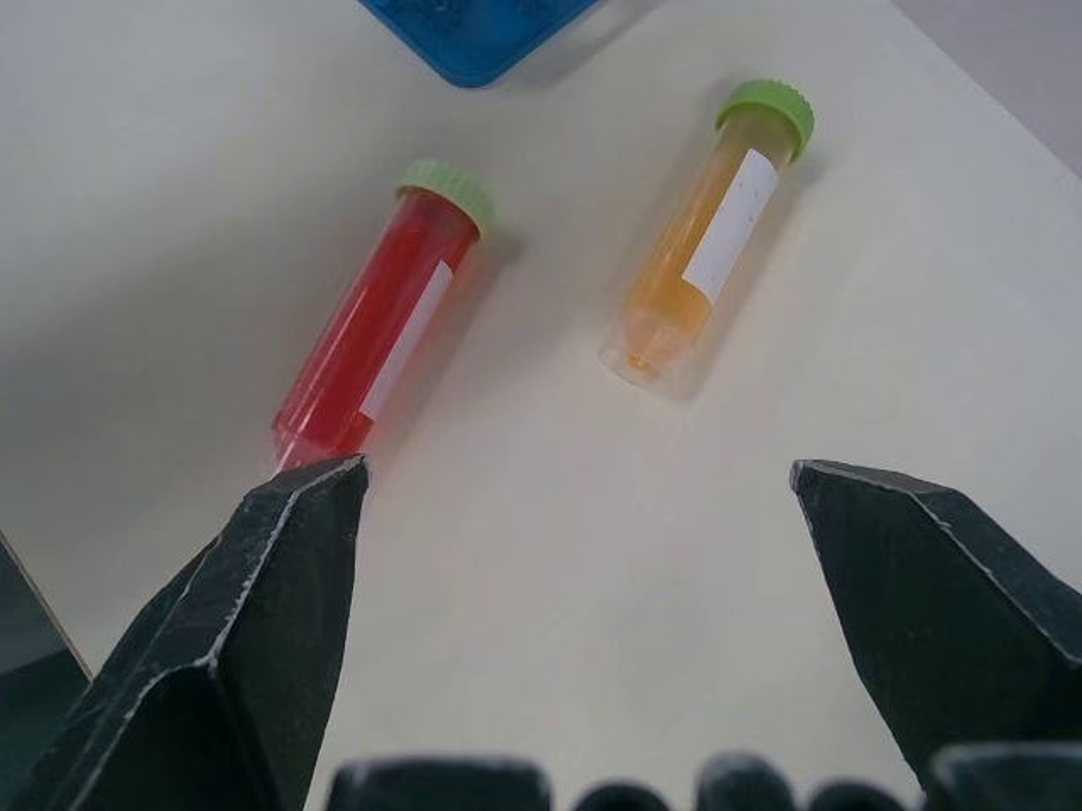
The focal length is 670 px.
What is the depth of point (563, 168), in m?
0.27
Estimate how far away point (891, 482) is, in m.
0.08
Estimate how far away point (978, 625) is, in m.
0.07
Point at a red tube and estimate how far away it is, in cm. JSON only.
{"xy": [374, 338], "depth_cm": 21.9}
